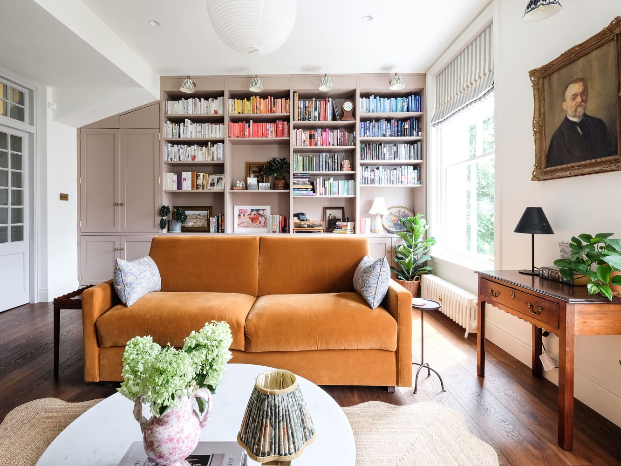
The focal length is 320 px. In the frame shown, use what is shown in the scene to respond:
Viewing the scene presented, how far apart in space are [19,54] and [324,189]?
11.3 feet

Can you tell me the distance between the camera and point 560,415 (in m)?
1.48

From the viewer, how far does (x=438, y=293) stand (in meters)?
3.46

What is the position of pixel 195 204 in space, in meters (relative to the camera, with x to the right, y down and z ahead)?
(-1.63, -0.41, 4.55)

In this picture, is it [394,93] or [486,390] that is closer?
[486,390]

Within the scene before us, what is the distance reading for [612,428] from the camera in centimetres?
161

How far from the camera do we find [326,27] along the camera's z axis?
3.16 metres

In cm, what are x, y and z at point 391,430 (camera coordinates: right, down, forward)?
(40, 97, 158)

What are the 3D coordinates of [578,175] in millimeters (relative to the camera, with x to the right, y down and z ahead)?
(1566, -336, 1876)

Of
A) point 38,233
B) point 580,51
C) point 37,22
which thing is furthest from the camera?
point 38,233

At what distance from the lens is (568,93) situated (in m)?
1.91

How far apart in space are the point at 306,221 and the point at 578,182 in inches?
115

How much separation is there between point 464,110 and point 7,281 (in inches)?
209

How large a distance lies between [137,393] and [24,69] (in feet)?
14.3

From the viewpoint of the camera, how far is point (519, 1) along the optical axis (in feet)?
7.80

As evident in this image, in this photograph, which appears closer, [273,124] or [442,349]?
[442,349]

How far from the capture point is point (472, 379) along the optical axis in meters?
2.10

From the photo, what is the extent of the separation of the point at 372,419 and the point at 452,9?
337cm

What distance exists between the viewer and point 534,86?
2.18 m

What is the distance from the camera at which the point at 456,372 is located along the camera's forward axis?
220 centimetres

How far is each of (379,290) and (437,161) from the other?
2623 millimetres

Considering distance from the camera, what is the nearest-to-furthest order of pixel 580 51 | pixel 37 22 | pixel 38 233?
1. pixel 580 51
2. pixel 37 22
3. pixel 38 233

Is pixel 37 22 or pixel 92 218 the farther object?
pixel 92 218
